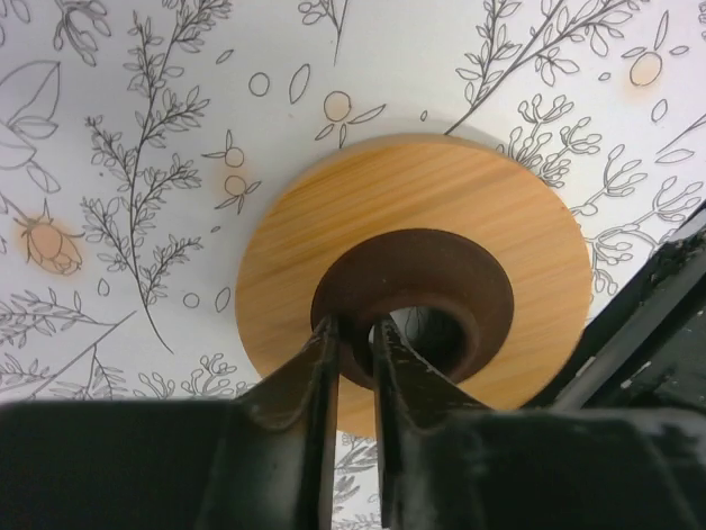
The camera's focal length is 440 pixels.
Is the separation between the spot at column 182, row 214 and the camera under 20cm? Yep.
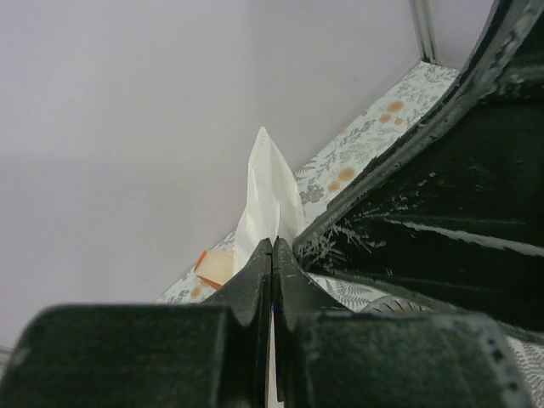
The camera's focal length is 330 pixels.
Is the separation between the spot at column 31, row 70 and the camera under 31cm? Nope.
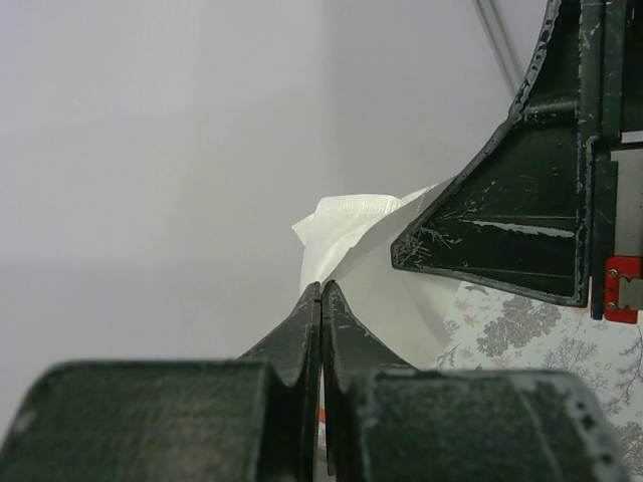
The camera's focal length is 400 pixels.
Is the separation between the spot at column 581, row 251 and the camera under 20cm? Yep.
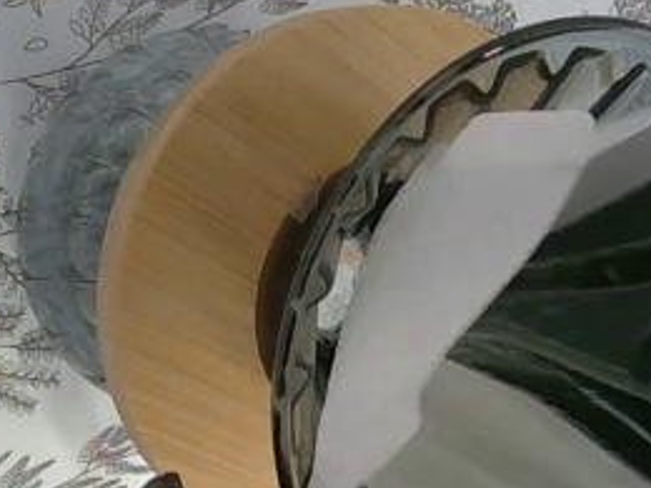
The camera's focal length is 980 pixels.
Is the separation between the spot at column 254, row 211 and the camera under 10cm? Nope.
